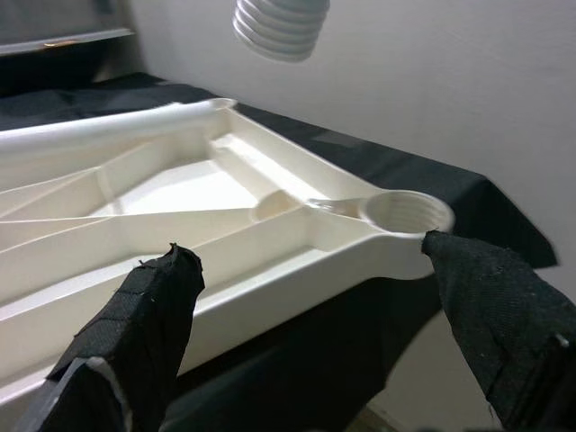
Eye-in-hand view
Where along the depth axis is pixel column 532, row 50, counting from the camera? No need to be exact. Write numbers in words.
three hundred thirty-two millimetres
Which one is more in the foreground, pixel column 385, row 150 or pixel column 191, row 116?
pixel column 191, row 116
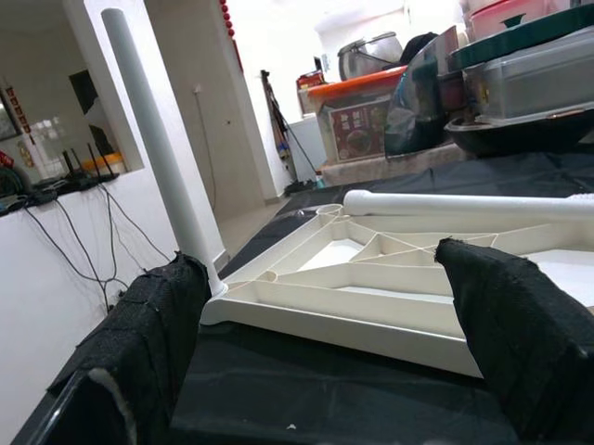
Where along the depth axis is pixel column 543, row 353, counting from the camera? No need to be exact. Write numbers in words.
sixty-seven millimetres
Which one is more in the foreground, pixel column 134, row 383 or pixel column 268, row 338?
pixel column 134, row 383
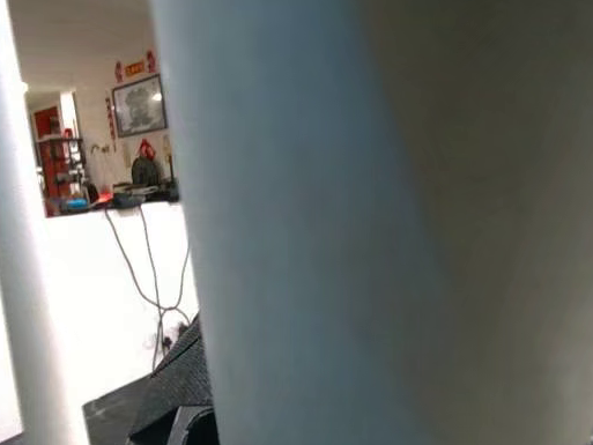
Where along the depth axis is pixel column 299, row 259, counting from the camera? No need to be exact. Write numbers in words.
forty-seven millimetres
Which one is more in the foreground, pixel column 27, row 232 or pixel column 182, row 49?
pixel column 182, row 49
